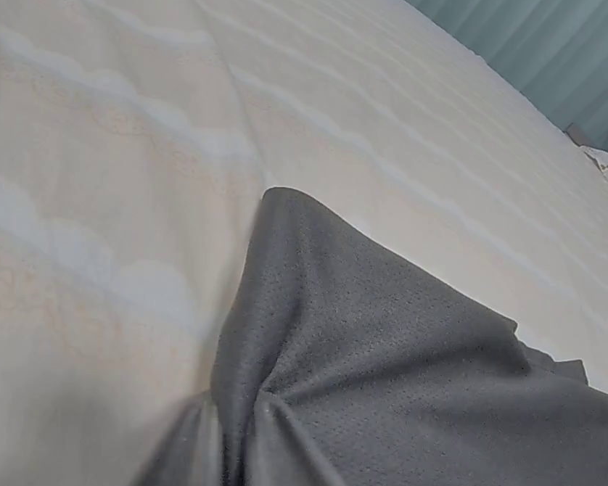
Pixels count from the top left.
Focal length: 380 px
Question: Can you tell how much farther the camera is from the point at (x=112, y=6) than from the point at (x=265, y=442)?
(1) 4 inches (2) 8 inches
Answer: (1)

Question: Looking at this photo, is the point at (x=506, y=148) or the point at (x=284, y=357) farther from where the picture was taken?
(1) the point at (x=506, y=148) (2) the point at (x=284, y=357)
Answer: (1)

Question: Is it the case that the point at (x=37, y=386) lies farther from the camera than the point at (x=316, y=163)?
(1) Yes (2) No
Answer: (2)

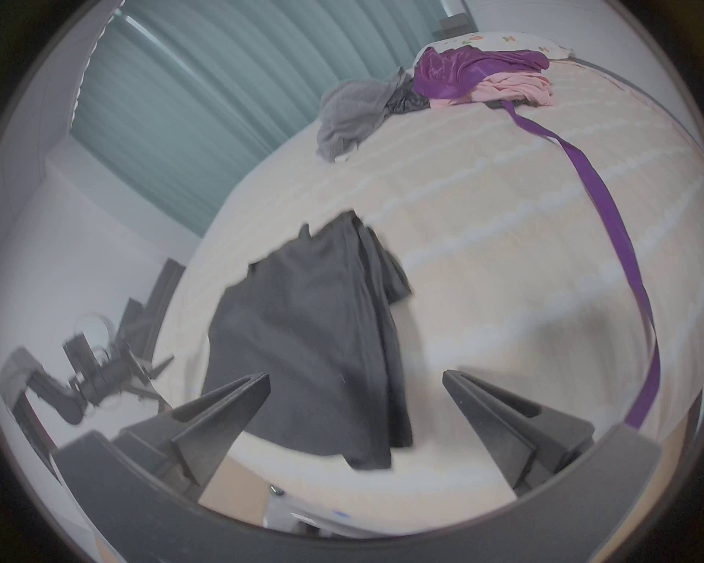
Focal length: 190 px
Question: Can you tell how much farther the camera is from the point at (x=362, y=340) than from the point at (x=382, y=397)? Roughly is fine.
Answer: 1 inch

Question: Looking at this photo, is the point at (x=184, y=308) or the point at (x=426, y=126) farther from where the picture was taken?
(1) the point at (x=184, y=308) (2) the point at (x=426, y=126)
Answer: (1)

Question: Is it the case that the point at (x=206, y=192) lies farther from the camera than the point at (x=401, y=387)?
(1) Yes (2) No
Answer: (1)

